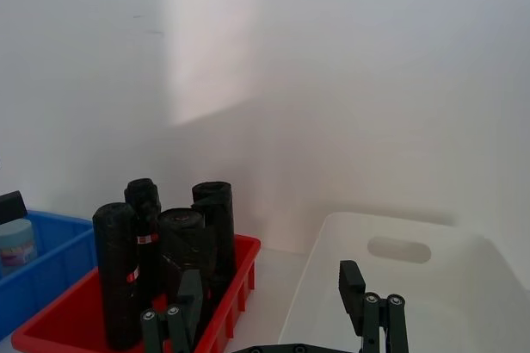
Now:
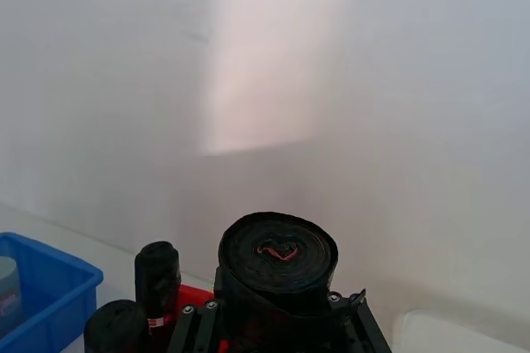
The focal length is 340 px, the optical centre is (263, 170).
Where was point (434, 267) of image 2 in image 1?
[356, 182]
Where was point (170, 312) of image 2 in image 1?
[156, 232]
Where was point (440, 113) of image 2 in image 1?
[335, 61]
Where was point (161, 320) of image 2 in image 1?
[149, 238]
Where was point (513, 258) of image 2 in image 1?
[407, 162]
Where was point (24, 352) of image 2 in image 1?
[47, 276]
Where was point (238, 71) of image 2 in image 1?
[189, 55]
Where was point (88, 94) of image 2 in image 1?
[73, 93]
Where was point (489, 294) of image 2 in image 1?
[398, 194]
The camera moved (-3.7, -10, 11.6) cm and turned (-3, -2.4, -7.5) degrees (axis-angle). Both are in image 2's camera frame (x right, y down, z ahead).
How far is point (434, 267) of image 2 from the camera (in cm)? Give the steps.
Same point in image 1: (356, 182)
Lens distortion: small
Without the rotation = (356, 182) rotated by (3, 2.4, 7.5) degrees = (370, 177)
Disparity in y = 177 - 267 = -90 px
Pixels from centre = 177 - 170 = 7 px
Depth = (focal length · move down - pixels from centre · move ahead) / disparity = (340 · (-10) - 7 · 11.6) / (-90) = (-3400 - 81.2) / (-90) = -3481.2 / (-90) = 38.7 cm
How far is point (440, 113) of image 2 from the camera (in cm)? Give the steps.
Same point in image 1: (335, 61)
Lens distortion: small
Without the rotation = (335, 61) rotated by (3, 2.4, 7.5) degrees = (367, 51)
Disparity in x = 367 - 440 = -73 px
Pixels from centre = 367 - 263 = 104 px
Depth = (focal length · move right - pixels from centre · move ahead) / disparity = (340 · (-3.7) - 104 · 11.6) / (-73) = (-1258 - 1206.4) / (-73) = -2464.4 / (-73) = 33.8 cm
